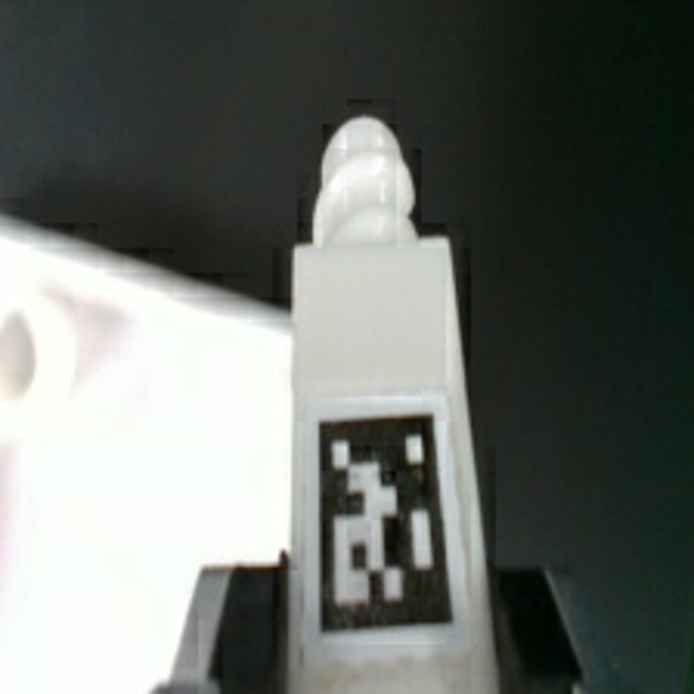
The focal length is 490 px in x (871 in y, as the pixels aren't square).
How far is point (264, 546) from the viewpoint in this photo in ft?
0.69

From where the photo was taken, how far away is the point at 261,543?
8.34 inches

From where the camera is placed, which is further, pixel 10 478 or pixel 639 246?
pixel 639 246

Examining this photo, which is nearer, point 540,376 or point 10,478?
point 10,478

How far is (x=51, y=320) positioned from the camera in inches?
7.83

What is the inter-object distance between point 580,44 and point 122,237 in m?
0.22

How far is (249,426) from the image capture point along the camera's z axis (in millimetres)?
212

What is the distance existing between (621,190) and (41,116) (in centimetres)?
26.3

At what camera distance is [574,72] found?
23.8 cm

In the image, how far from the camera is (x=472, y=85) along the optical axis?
0.23m

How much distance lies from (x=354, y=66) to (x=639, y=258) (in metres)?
0.15

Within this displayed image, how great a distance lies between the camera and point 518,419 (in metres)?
0.23

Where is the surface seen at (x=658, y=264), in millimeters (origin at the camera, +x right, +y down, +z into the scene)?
(152, -21, 244)

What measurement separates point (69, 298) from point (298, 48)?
0.11m

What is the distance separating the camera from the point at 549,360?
23.1cm

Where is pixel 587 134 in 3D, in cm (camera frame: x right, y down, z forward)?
(11.4, -5.6, 23.8)

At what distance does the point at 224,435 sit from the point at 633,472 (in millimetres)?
195

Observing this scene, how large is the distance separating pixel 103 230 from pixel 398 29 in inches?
5.35

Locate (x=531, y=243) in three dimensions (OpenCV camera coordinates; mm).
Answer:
(84, -26, 229)

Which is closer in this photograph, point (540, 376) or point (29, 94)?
point (29, 94)

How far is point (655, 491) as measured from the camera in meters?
0.24
